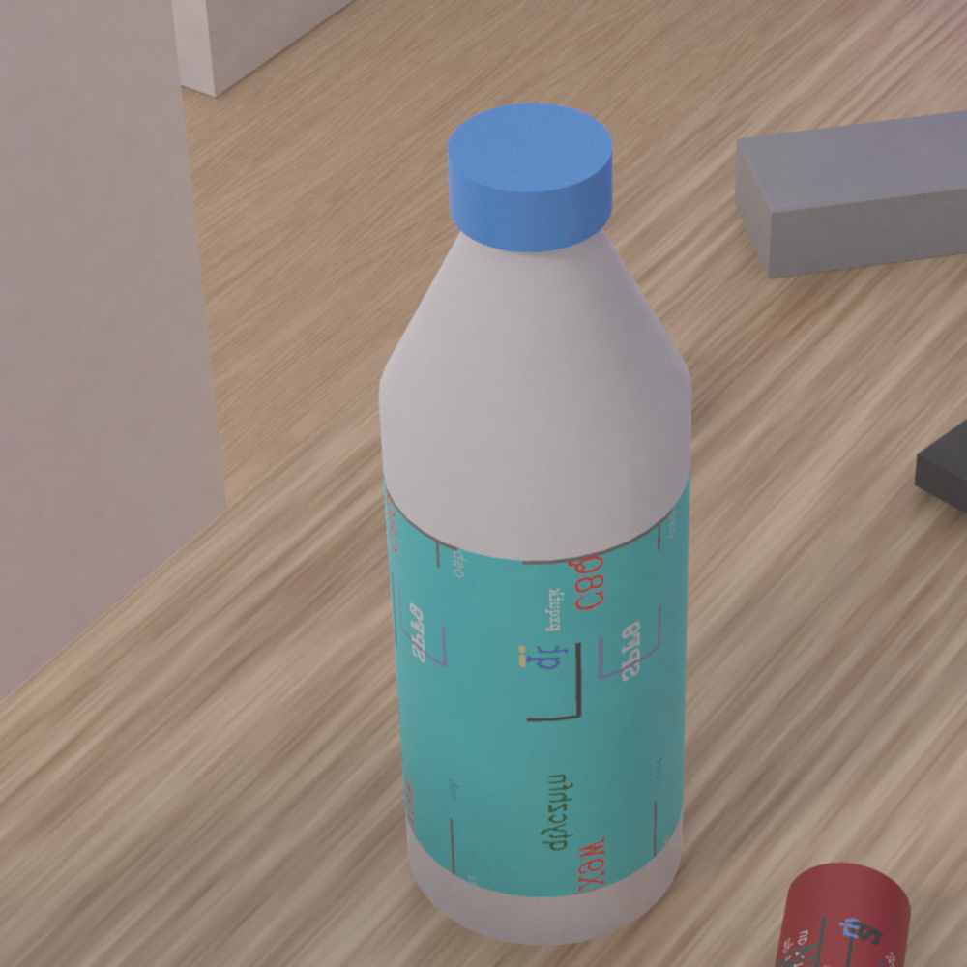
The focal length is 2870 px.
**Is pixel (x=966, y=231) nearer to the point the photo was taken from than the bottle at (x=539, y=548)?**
No.

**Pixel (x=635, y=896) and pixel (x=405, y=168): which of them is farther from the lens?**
pixel (x=405, y=168)

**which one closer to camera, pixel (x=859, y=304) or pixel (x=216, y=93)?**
pixel (x=859, y=304)

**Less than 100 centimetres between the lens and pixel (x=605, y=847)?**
Yes.

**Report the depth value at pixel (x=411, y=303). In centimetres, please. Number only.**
224.9

